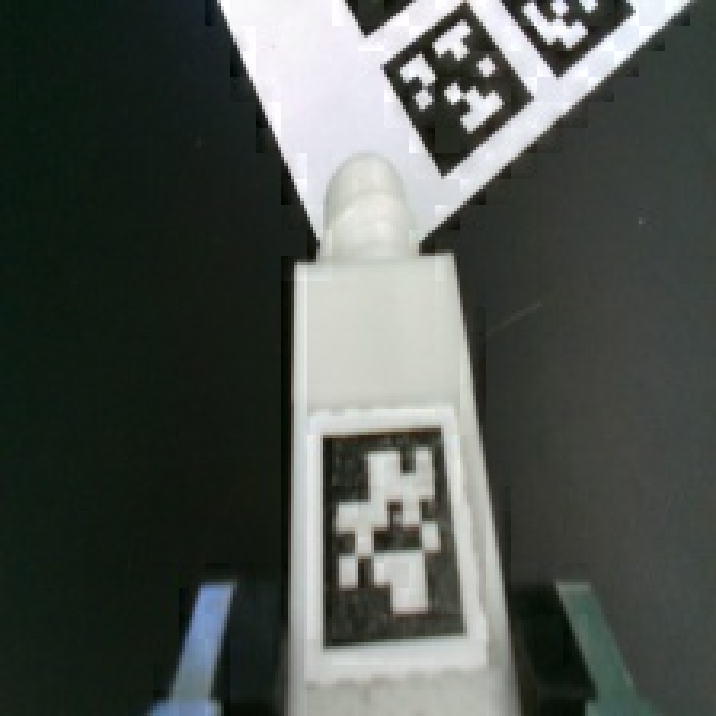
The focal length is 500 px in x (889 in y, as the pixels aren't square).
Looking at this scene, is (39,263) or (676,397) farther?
(39,263)

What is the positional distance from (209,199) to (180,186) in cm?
1.4

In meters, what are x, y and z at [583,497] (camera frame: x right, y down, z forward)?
(0.068, 0.025, 0.157)

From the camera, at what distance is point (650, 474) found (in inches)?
6.23

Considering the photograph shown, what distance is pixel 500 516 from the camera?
0.157 meters

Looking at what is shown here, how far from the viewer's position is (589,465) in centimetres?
16.1

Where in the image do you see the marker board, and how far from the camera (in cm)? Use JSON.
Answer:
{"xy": [481, 81], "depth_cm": 22.3}

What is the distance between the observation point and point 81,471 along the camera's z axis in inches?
6.72

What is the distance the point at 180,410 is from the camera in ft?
0.578

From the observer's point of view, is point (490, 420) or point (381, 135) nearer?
point (490, 420)

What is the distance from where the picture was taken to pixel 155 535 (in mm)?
162

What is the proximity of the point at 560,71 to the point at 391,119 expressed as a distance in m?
0.075

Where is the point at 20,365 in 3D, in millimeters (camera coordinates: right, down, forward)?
(-126, 3, 187)

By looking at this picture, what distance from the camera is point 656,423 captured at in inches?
6.46

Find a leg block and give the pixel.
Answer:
(385, 449)

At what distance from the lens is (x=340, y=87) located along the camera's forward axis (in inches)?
8.95

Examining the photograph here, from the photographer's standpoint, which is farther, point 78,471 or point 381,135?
point 381,135

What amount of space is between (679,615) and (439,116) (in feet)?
0.445

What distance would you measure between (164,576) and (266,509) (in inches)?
1.29
